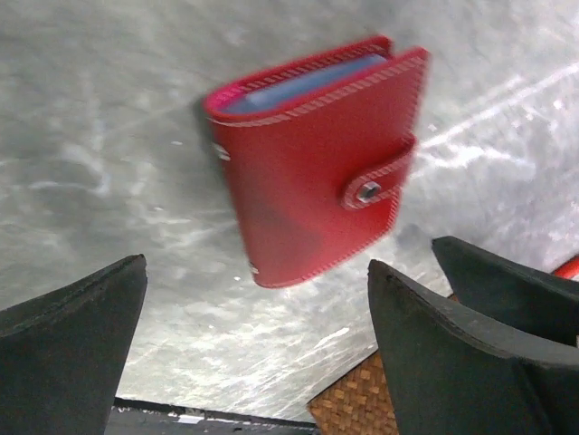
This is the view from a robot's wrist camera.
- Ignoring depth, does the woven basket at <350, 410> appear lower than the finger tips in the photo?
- yes
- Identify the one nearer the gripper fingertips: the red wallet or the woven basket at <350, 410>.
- the red wallet
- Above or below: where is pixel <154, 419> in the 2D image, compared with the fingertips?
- below
